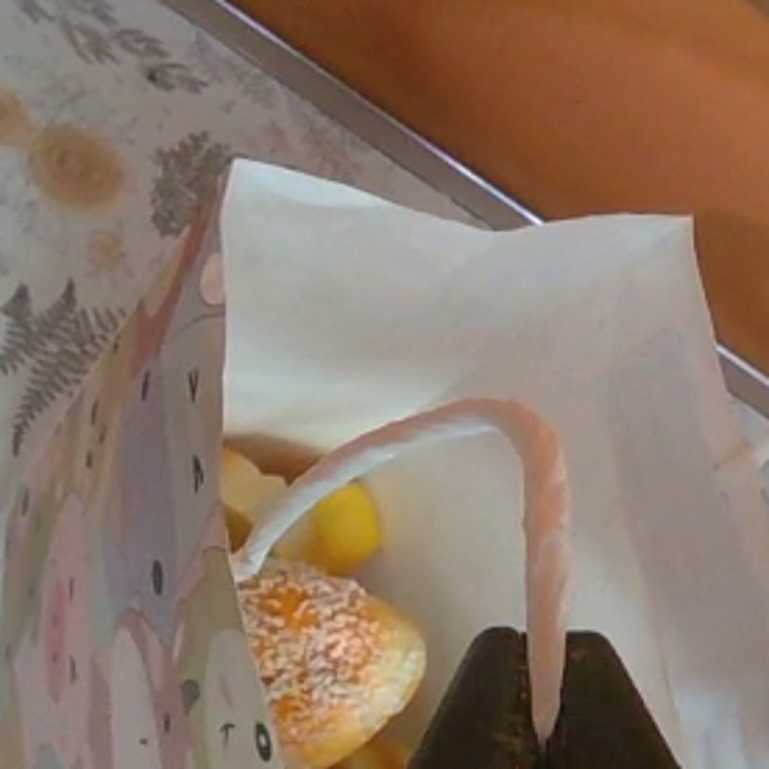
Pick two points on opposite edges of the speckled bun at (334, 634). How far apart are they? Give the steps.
Physical size ≈ 4.3 cm
Edge pixels: (316, 571), (365, 742)
Apparent size = √((365 - 316)² + (742 - 571)²) = 178 px
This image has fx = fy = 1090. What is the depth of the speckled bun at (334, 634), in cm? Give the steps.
Distance from the camera = focal length · physical size / apparent size = 1090 · 4.3 / 178 = 26.3 cm
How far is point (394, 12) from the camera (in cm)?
56.2
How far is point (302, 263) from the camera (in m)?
0.23
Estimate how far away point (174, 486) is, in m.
0.18
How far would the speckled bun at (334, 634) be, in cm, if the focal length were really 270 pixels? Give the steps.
Distance from the camera = focal length · physical size / apparent size = 270 · 4.3 / 178 = 6.5 cm
